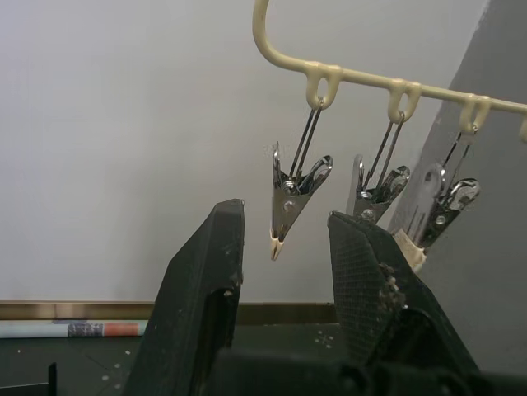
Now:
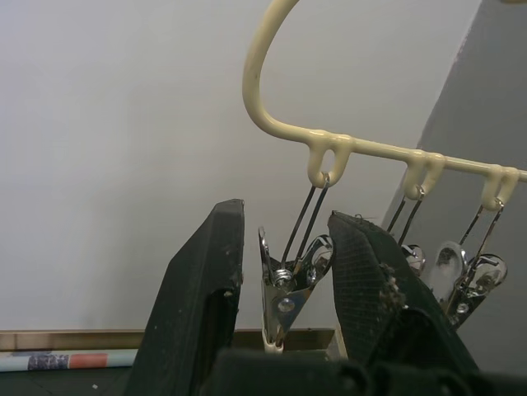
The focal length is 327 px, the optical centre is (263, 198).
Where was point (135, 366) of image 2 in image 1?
on the gripper
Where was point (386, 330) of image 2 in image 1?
on the gripper
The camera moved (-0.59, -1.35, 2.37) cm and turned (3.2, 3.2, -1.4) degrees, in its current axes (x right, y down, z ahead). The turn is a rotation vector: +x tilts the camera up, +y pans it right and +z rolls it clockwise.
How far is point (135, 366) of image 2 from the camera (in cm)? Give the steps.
In image 1: it moves with the camera, so can't triangulate
Depth by eye ≈ 5.3 cm
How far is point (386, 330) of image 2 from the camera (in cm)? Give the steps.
In image 1: it moves with the camera, so can't triangulate
Depth by eye ≈ 6.4 cm
